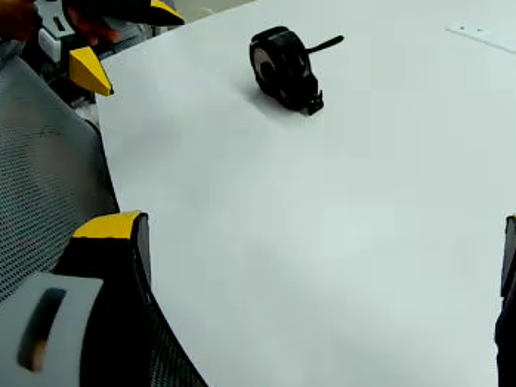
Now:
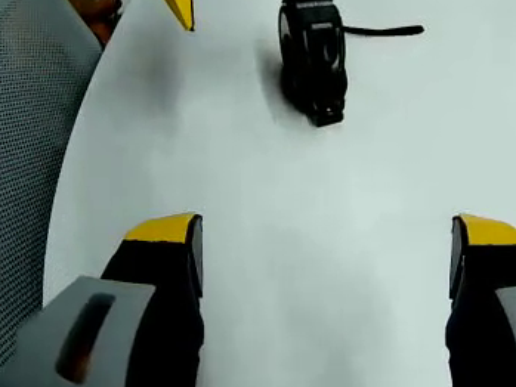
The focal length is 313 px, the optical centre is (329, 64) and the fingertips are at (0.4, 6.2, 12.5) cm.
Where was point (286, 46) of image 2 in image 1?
[264, 71]
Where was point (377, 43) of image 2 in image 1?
[315, 56]
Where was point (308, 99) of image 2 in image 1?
[297, 98]
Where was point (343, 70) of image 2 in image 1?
[311, 73]
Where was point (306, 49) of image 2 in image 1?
[286, 65]
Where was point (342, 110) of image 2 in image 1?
[321, 98]
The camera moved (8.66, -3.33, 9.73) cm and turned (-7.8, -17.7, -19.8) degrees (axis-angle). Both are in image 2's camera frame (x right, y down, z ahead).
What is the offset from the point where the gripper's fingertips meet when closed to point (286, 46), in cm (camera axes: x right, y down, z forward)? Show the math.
Same point in image 1: (264, 71)
Lens distortion: small
Without the rotation = (264, 71) rotated by (7.8, 17.7, 19.8) degrees = (369, 23)
Shift in x = 369 - 286 = 83 px
Pixels from centre = 369 - 329 = 40 px
Depth = (focal length * move right - pixels from centre * move ahead) / shift = (313 * 8.66 - 40 * 9.73) / 83 = (2710.58 - 389.2) / 83 = 2321.38 / 83 = 28.0 cm
Right of the camera = (x - centre x) * depth / focal length = (286 - 329) * 28.0 / 313 = -3.8 cm
Down from the camera = (y - centre y) * depth / focal length = (46 - 64) * 28.0 / 313 = -1.6 cm
Offset = (right, down, depth) - fingertips = (-3.8, -1.6, 28.0) - (0.4, 6.2, 12.5) = (-4.2, -7.8, 15.5) cm
Between the fingers? no
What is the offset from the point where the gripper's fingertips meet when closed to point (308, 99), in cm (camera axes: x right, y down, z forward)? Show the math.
Same point in image 1: (297, 98)
Lens distortion: small
Without the rotation = (297, 98) rotated by (7.8, 17.7, 19.8) degrees = (390, 60)
Shift in x = 390 - 308 = 82 px
Pixels from centre = 390 - 329 = 61 px
Depth = (focal length * move right - pixels from centre * move ahead) / shift = (313 * 8.66 - 61 * 9.73) / 82 = (2710.58 - 593.53) / 82 = 2117.05 / 82 = 25.8 cm
Right of the camera = (x - centre x) * depth / focal length = (308 - 329) * 25.8 / 313 = -1.7 cm
Down from the camera = (y - centre y) * depth / focal length = (99 - 64) * 25.8 / 313 = 2.9 cm
Offset = (right, down, depth) - fingertips = (-1.7, 2.9, 25.8) - (0.4, 6.2, 12.5) = (-2.1, -3.3, 13.3) cm
Between the fingers? no
